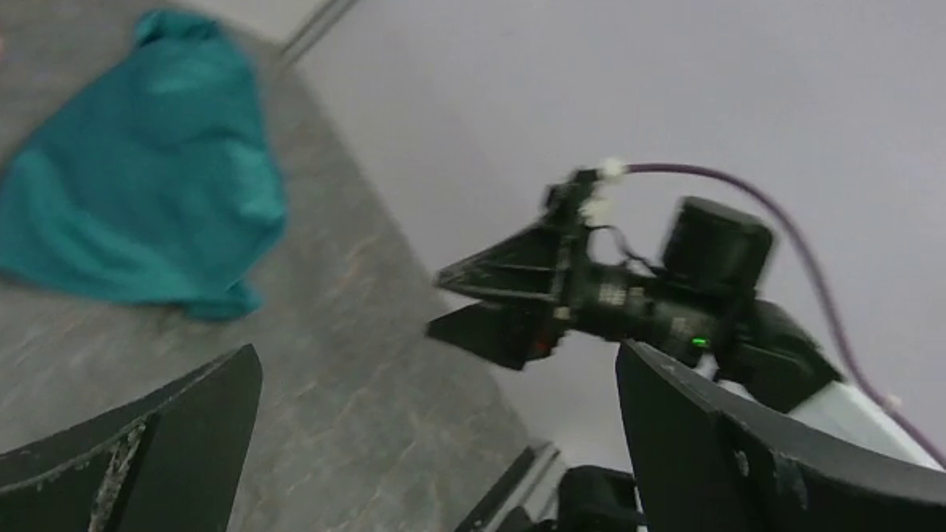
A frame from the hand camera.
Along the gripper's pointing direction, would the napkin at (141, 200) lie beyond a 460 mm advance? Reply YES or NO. NO
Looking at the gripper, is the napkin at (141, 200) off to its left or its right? left
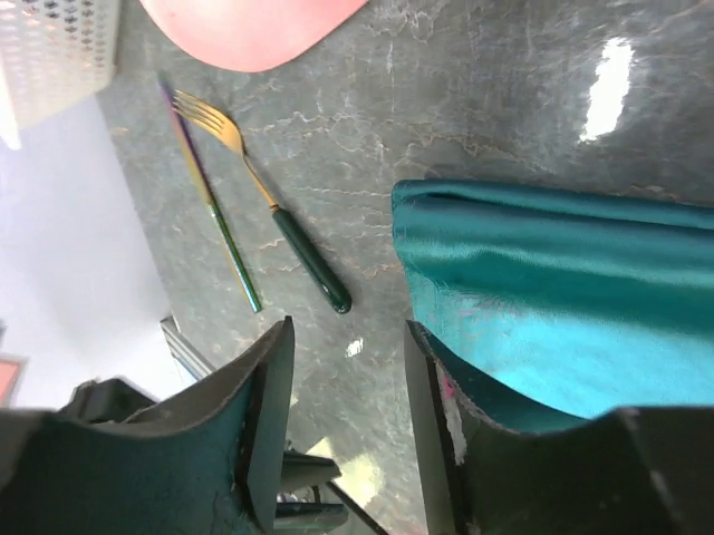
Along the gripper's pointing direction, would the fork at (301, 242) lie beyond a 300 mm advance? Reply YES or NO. NO
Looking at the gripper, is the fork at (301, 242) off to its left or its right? left
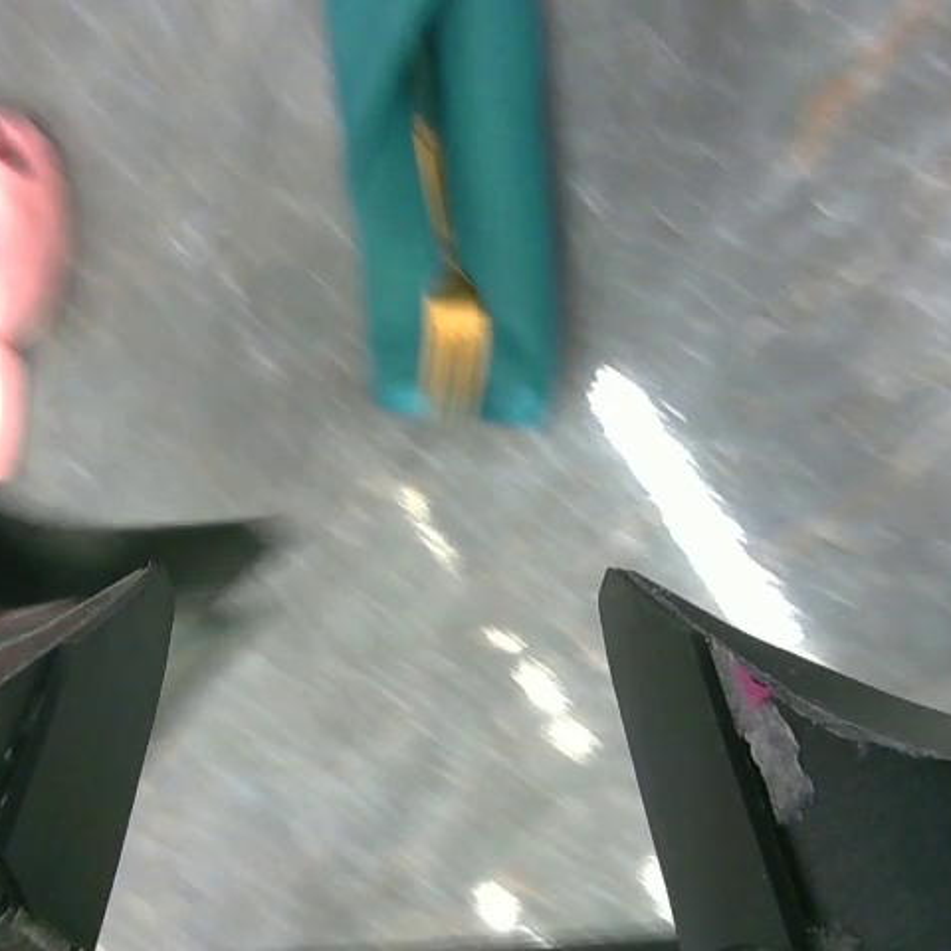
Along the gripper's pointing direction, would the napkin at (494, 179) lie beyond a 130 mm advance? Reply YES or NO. YES
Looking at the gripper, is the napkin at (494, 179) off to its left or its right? right
